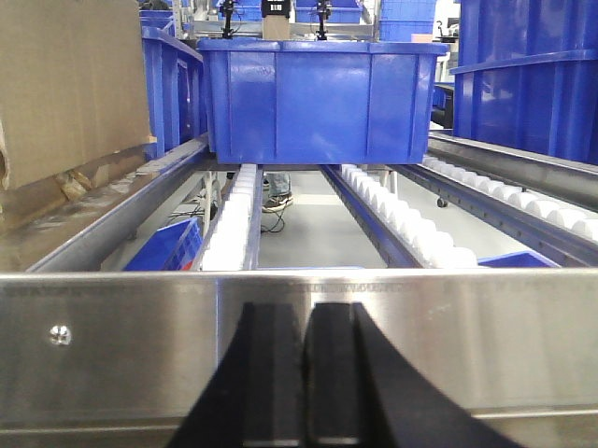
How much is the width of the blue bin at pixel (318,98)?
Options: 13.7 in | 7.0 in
7.0 in
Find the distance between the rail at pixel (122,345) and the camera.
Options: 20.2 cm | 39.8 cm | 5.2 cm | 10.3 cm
20.2 cm
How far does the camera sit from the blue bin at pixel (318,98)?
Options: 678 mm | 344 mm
678 mm
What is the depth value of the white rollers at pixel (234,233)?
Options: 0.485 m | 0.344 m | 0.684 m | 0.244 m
0.344 m
